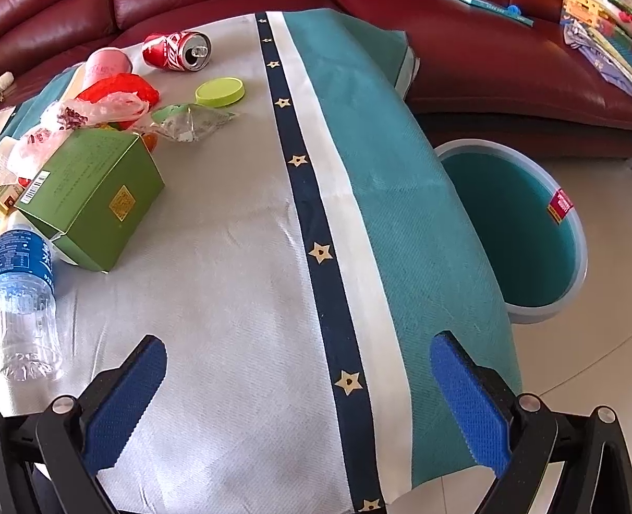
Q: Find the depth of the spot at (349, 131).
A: The spot at (349, 131) sits about 28.3 cm away.
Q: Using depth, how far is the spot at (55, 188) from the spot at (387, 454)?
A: Best guess: 30.0 cm.
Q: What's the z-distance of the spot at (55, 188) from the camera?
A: The spot at (55, 188) sits about 18.2 cm away.
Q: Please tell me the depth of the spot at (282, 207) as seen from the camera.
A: Depth: 24.3 cm.
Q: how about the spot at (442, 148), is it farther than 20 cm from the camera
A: yes
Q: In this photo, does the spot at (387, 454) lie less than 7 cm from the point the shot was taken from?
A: no
